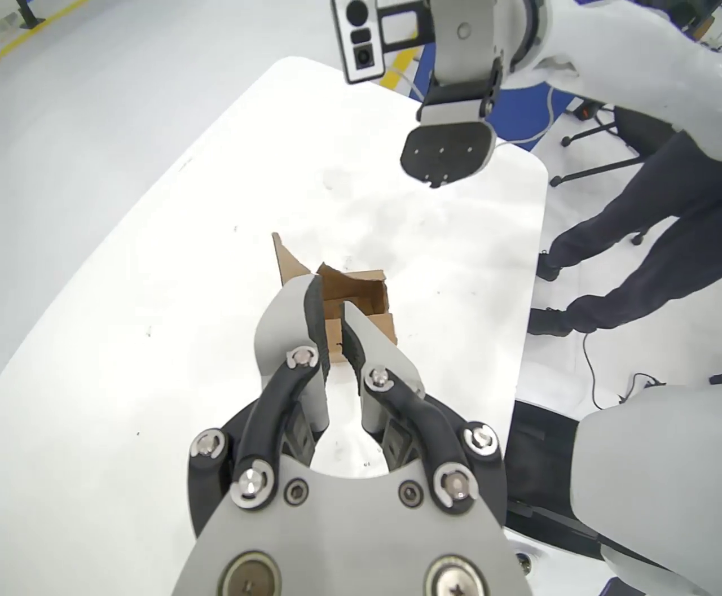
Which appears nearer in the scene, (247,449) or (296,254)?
(247,449)

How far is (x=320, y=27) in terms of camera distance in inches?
70.60

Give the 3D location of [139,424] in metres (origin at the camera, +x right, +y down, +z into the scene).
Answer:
(-0.233, 0.132, 0.284)

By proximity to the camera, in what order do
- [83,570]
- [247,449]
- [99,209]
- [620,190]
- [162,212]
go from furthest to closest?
[620,190]
[99,209]
[162,212]
[83,570]
[247,449]

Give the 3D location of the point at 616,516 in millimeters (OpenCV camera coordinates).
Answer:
(283, 227, 254)

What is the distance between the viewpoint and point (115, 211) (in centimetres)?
110.7

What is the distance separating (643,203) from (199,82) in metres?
2.096

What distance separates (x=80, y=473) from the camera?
10.17 inches

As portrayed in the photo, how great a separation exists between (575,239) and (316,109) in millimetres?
1075

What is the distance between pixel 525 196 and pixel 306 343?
21.95 inches

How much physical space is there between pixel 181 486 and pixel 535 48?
49.3 cm

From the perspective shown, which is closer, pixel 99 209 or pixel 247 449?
pixel 247 449

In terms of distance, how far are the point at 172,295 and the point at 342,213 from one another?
264 millimetres

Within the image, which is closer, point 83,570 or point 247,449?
point 247,449

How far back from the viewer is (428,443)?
0.215ft

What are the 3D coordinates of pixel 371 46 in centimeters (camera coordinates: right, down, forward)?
(1.7, -20.9, 20.8)

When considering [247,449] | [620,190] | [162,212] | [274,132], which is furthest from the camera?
[620,190]

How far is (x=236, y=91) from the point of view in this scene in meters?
1.457

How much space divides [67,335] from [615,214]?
4.503 feet

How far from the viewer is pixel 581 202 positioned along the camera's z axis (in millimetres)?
1492

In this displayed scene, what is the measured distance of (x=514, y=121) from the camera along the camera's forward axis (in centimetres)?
108.1

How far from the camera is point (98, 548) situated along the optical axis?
0.780 ft

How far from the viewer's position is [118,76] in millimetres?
1387
